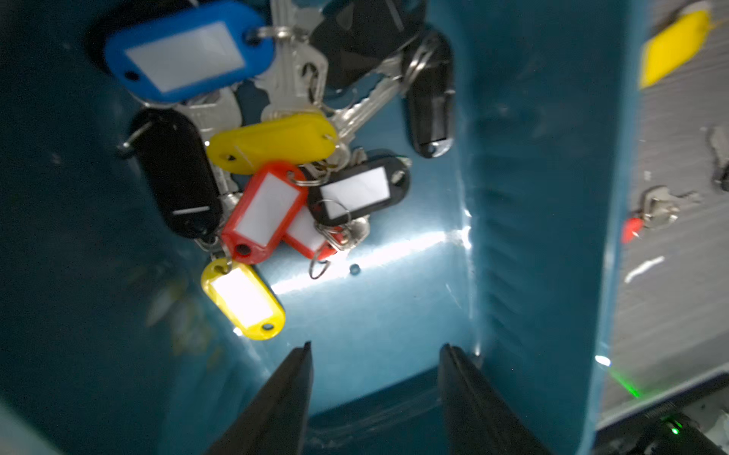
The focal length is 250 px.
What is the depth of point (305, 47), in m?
0.091
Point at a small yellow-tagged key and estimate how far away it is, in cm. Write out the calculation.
Position in the image: (236, 289)
Edges: (212, 261), (276, 334)
Apparent span = sqrt((276 - 212)^2 + (334 - 261)^2) = 97 px
Actual span: about 4.7 cm
Distance = focal length * actual span / apparent span = 250 * 4.7 / 97 = 12.1 cm
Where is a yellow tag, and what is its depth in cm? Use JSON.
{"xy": [669, 49], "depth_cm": 12.9}
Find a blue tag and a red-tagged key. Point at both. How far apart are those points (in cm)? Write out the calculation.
Blue tag: at (180, 55), depth: about 7.8 cm
Red-tagged key: at (272, 201), depth: about 10.5 cm
Offset across the image: about 4.4 cm
Depth offset = 10.5 - 7.8 = 2.7 cm
Total distance = sqrt(offset across the image^2 + depth offset^2) = sqrt(4.4^2 + 2.7^2) = 5.2 cm
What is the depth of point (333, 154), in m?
0.107
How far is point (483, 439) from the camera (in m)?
0.062
